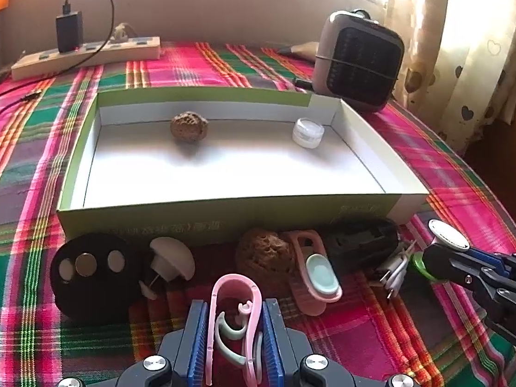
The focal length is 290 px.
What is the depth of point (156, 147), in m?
0.212
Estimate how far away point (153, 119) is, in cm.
23.3
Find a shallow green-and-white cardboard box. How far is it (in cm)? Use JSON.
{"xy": [80, 179], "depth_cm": 15.7}
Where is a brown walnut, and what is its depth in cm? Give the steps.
Position in the image: (189, 128)
Edge pixels: (169, 123), (207, 130)
Apparent size = √((207 - 169)² + (130 - 123)²) = 39 px
True size ≈ 3.0 cm
Depth = focal length × true size / apparent size = 290 × 3.0 / 39 = 22.3 cm
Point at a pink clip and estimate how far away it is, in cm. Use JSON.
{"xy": [314, 274], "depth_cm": 13.3}
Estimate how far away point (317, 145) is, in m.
0.245
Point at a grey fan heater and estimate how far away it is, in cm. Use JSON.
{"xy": [360, 59], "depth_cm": 28.6}
